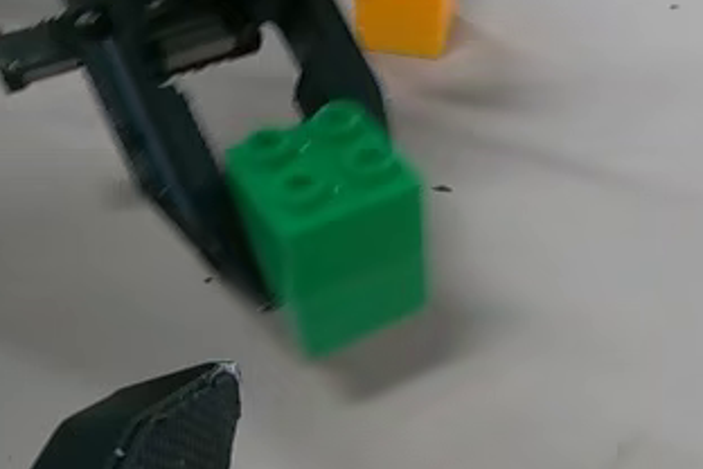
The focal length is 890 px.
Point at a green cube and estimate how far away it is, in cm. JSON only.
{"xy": [330, 197], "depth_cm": 17.5}
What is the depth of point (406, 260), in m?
0.192
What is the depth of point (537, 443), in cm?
20.9
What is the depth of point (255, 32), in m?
0.233
